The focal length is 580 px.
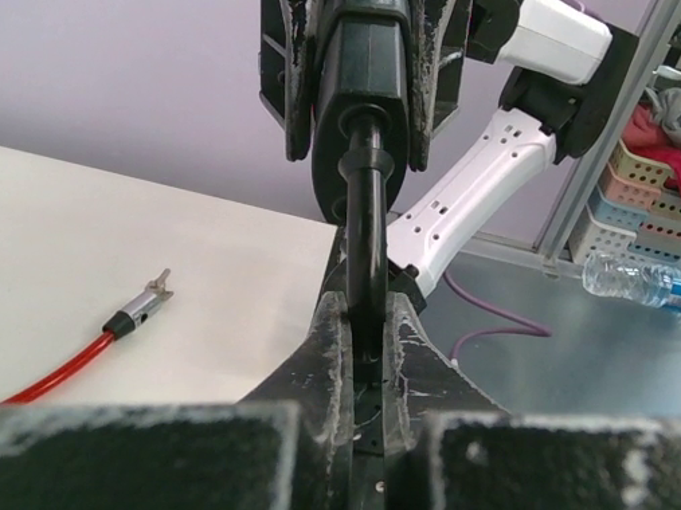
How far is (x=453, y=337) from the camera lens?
67.5 centimetres

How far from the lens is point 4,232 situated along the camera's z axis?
26.65 inches

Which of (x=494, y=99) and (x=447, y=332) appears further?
(x=494, y=99)

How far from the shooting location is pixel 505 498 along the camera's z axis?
0.032 metres

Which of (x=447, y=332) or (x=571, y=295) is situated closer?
(x=447, y=332)

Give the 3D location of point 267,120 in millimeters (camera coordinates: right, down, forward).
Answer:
(-98, -185, 792)

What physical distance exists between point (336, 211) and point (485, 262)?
68.0cm

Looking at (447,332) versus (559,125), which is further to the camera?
(447,332)

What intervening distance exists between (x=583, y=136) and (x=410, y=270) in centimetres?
20.7

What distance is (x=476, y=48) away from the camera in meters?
0.335

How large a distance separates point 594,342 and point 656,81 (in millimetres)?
363

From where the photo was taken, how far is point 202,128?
81.1 centimetres

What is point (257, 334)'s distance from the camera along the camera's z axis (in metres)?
0.624

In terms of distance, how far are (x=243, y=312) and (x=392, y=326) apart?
54.5 cm

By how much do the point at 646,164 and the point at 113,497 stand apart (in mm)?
795

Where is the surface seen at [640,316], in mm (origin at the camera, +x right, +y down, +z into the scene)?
(413, 84, 770)

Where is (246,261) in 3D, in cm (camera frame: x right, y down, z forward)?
(-11.3, 0.7, 71.3)

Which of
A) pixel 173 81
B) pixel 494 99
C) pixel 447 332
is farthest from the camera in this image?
pixel 173 81

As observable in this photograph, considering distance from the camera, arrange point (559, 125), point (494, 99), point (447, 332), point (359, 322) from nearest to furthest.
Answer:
point (359, 322) → point (559, 125) → point (447, 332) → point (494, 99)

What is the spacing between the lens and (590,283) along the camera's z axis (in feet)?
2.562

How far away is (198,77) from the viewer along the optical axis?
2.519ft

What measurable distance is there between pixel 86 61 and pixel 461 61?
70.2 cm

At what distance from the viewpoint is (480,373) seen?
25.01 inches
